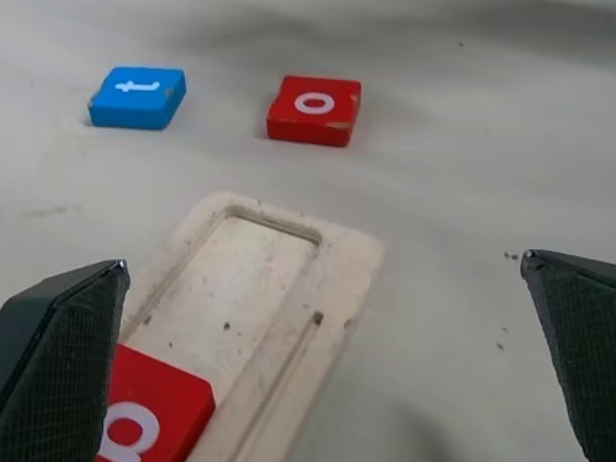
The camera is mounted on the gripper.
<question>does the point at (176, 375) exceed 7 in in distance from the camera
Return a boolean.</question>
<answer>false</answer>
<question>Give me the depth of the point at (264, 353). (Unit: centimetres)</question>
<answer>14.3 cm</answer>
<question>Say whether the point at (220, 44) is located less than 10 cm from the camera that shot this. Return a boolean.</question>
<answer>false</answer>
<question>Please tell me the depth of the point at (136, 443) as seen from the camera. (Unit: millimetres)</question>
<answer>119 mm</answer>
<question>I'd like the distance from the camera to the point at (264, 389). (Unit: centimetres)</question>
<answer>13.5 cm</answer>
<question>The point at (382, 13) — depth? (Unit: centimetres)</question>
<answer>28.6 cm</answer>
